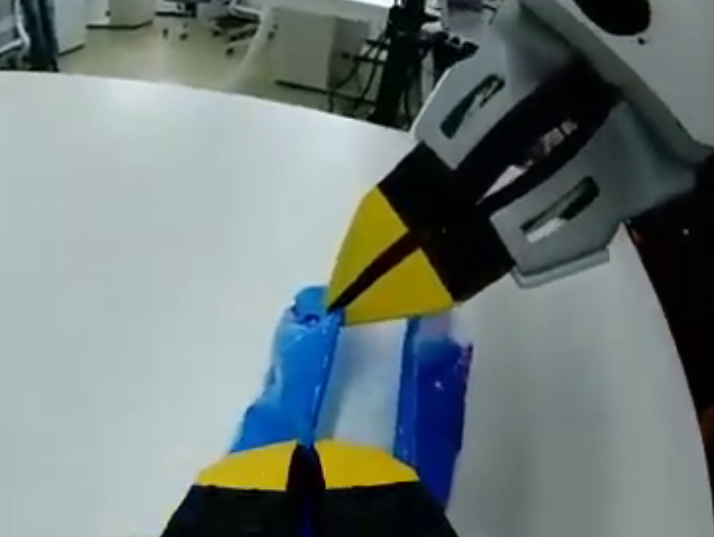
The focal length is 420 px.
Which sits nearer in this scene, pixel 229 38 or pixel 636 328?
pixel 636 328

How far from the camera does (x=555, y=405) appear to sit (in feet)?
0.73

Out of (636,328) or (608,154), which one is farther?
(636,328)

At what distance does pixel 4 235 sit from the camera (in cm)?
22.1

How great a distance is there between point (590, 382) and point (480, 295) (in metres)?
0.10

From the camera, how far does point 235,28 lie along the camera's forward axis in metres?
3.31

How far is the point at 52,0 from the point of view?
76.54 inches

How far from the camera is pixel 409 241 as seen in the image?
0.436 ft

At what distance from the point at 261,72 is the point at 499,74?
2821 mm

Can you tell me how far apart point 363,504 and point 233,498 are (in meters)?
0.03

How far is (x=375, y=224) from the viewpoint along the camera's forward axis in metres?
0.14

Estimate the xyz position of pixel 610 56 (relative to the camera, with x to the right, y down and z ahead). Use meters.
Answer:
(0.062, -0.048, 0.076)

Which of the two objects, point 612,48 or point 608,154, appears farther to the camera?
point 608,154

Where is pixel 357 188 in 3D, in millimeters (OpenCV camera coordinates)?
(1, -66, 343)

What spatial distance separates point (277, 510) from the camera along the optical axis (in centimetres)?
7.3

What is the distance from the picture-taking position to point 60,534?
0.12 metres

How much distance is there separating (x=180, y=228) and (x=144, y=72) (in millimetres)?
2934
